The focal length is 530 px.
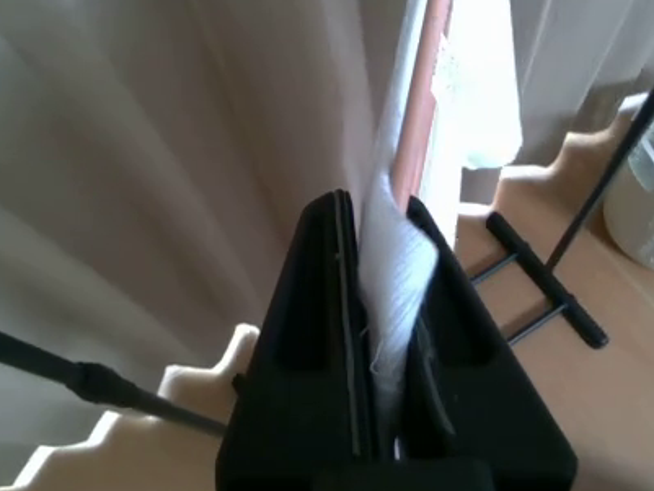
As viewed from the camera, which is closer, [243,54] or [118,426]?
[243,54]

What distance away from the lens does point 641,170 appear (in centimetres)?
108.3

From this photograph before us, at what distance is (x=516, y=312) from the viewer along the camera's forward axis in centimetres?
131.3

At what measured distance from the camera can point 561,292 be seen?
1289mm

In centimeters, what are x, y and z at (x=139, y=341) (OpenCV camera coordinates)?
(-39.1, 20.0, 110.6)

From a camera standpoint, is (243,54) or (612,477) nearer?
(243,54)

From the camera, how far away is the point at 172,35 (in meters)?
0.574

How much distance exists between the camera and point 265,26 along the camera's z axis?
2.030 ft

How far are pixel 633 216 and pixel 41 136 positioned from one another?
118.1 cm

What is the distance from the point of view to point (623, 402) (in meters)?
1.180

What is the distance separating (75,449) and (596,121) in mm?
1583

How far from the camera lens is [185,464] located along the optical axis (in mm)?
1272

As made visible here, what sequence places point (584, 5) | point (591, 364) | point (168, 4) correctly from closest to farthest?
point (168, 4), point (584, 5), point (591, 364)

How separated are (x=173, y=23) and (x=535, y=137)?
38.89 inches

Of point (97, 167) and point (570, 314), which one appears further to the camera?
point (570, 314)

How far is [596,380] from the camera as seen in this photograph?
1210mm

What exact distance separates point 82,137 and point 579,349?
114.3 centimetres

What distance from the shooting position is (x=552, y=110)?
1203mm

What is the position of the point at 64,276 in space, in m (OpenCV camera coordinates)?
(-0.395, 0.046, 0.794)

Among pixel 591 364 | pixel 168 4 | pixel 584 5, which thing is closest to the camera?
pixel 168 4

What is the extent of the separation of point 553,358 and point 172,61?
3.510ft

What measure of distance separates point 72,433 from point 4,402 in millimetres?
329

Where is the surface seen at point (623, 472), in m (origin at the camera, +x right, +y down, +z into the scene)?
(0.623, 0.476, 1.118)
